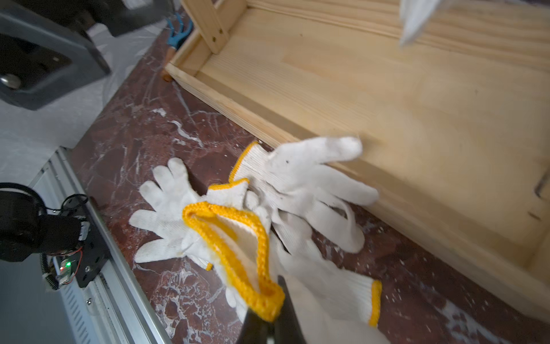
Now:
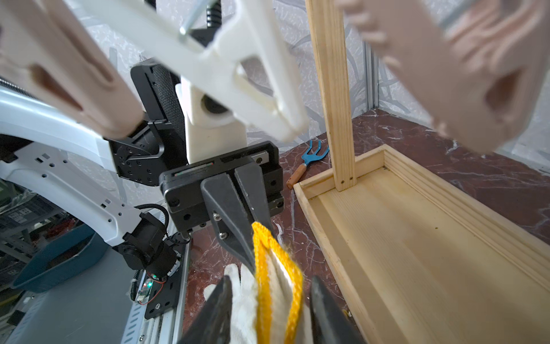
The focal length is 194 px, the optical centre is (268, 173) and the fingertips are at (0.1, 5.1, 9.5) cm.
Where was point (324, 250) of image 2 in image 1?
[224, 108]
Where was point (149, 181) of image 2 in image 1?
out of view
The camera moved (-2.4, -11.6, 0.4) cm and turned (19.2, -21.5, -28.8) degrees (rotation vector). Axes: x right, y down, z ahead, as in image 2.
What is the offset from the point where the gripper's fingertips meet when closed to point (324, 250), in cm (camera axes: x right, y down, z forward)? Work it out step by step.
In image 1: (224, 108)
Lens distortion: small, but non-square pixels can throw off triangulation
Depth ≈ 32.3 cm
Right of the camera ≈ 9.3 cm
Down from the camera ≈ 12.1 cm
From the fingertips = (right, down, depth) − fingertips = (9.3, 12.1, 32.3) − (0.1, 5.1, 9.5) = (9.2, 7.0, 22.8) cm
Between the fingers? no
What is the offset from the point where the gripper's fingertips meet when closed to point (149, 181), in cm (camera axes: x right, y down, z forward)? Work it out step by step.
In image 1: out of view, so can't triangulate
Depth ≈ 23.4 cm
Right of the camera ≈ -14.5 cm
Down from the camera ≈ 0.9 cm
From the fingertips = (right, down, depth) − fingertips = (-14.5, 0.9, 23.4) − (0.1, 5.1, 9.5) = (-14.6, -4.2, 13.9) cm
Between the fingers? no
